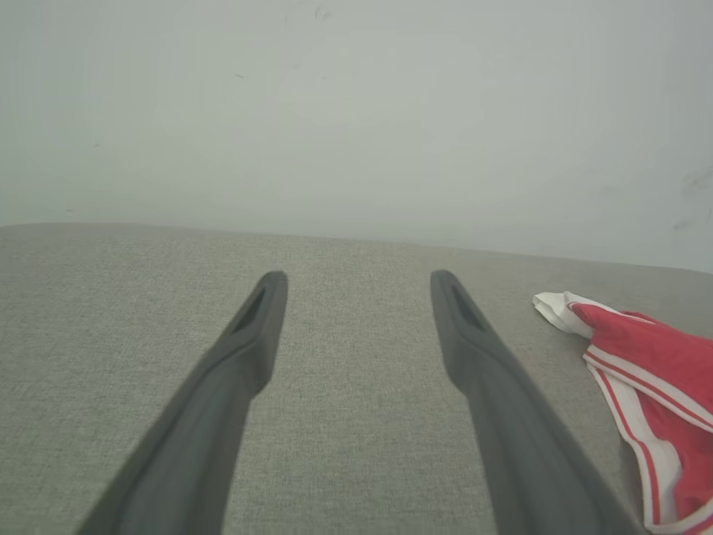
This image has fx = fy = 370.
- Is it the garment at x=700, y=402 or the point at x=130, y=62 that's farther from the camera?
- That's the point at x=130, y=62.
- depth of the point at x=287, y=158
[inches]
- Estimated at 22.1 inches.
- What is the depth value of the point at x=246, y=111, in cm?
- Maybe 52.2 centimeters.
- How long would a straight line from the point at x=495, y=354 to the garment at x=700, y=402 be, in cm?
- Best guess: 27.5 centimeters.
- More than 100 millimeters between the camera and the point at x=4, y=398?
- Yes.
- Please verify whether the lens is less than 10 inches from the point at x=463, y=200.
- No.
